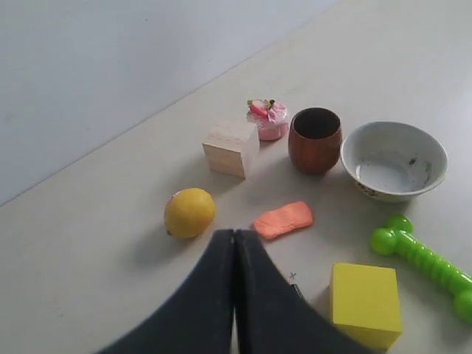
Rotate the picture 90 degrees anticlockwise: which edge, bottom or top, is the white bowl located at (394,160) now closer to?
top
What sign is the white bowl located at (394,160)'s horizontal offset from centre if leftward counts as positive, negative or positive?
negative
A snug case is made for the white bowl located at (394,160) and another for the lemon located at (190,209). Which case should the gripper reach for to store the white bowl located at (394,160), the bigger box or the smaller box?
the bigger box
